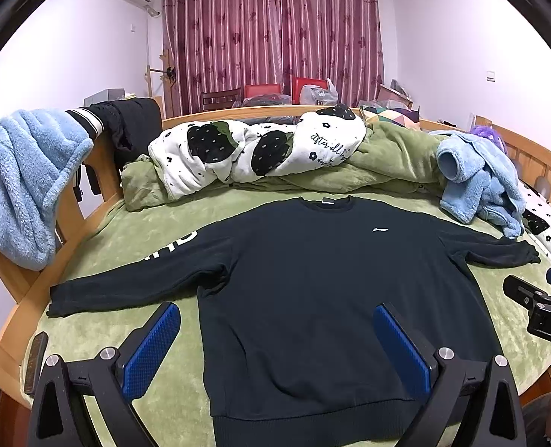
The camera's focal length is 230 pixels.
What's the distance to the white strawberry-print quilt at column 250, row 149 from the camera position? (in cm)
74.3 cm.

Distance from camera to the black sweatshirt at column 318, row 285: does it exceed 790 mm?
Nope.

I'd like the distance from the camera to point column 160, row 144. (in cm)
71.3 cm.

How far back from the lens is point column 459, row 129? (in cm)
126.8 cm.

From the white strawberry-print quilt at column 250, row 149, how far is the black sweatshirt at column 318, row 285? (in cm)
51.6 cm.

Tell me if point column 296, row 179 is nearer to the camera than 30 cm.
Nope.

